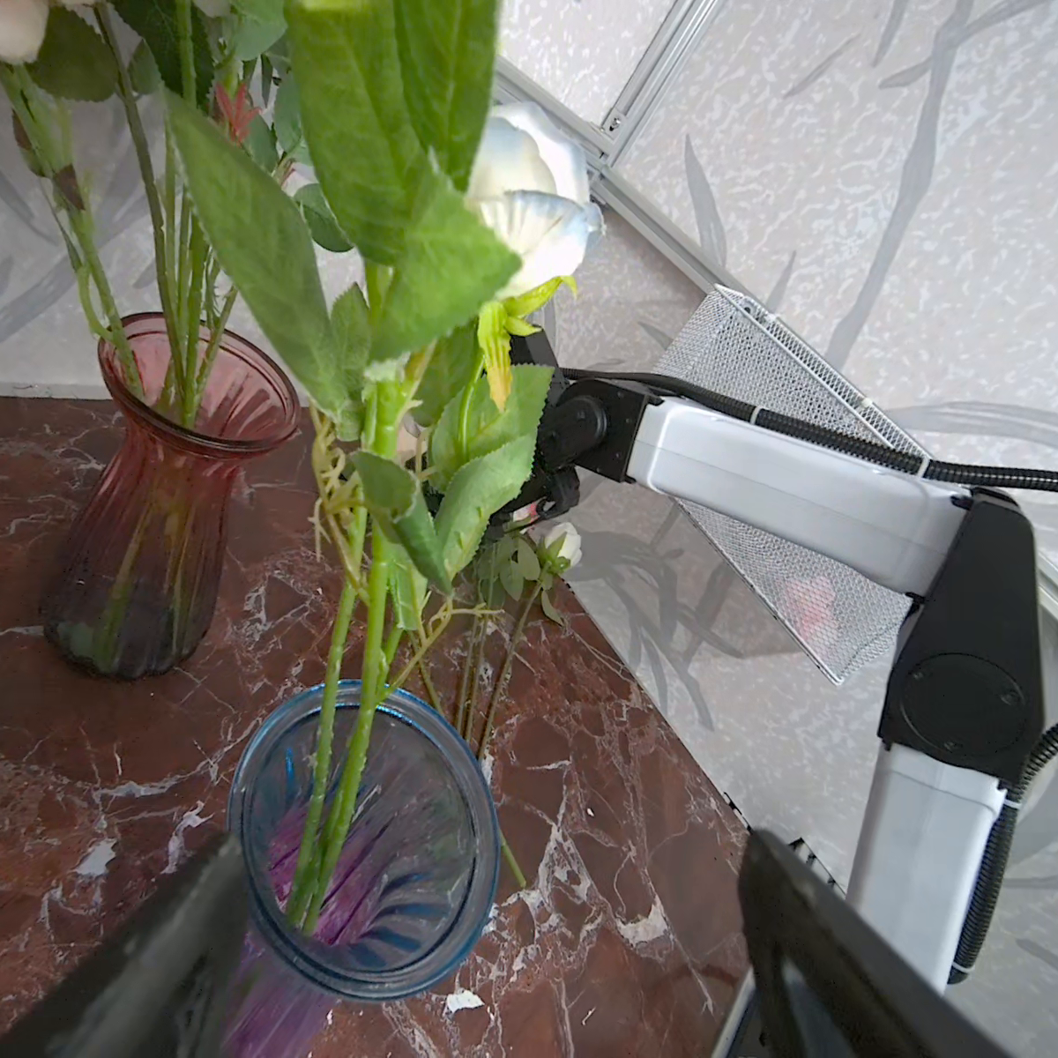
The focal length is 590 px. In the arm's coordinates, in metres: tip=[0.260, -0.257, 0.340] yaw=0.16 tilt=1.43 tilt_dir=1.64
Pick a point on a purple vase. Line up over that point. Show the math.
Purple vase: at (409, 952)
Spot straight below the gripper: below the picture
Offset right in the picture ~ 0.045 m
Offset up in the picture ~ 0.034 m
Picture right, in the arm's axes = (cos(yaw), sin(yaw)) = (cos(0.16), sin(0.16)) = (0.987, 0.159)
Picture up, in the arm's axes = (-sin(yaw), cos(yaw)) = (-0.159, 0.987)
Move = offset right * picture right + offset up * picture up = 0.045 * (0.987, 0.159) + 0.034 * (-0.159, 0.987) = (0.039, 0.041) m
Goal = tip + move = (0.260, -0.257) + (0.039, 0.041) = (0.299, -0.216) m
Distance to move = sqrt(0.039**2 + 0.041**2) = 0.057 m
Already lined up (within 0.02 m)? 0.057 >= 0.02, so no
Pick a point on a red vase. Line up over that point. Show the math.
Red vase: at (171, 512)
Spot straight below the gripper: below the picture
Offset right in the picture ~ -0.103 m
Offset up in the picture ~ 0.231 m
Picture right, in the arm's axes = (cos(yaw), sin(yaw)) = (cos(0.16), sin(0.16)) = (0.987, 0.159)
Picture up, in the arm's axes = (-sin(yaw), cos(yaw)) = (-0.159, 0.987)
Move = offset right * picture right + offset up * picture up = -0.103 * (0.987, 0.159) + 0.231 * (-0.159, 0.987) = (-0.138, 0.212) m
Goal = tip + move = (0.260, -0.257) + (-0.138, 0.212) = (0.122, -0.045) m
Distance to move = sqrt((-0.138)**2 + 0.212**2) = 0.253 m
Already lined up (within 0.02 m)? 0.253 >= 0.02, so no
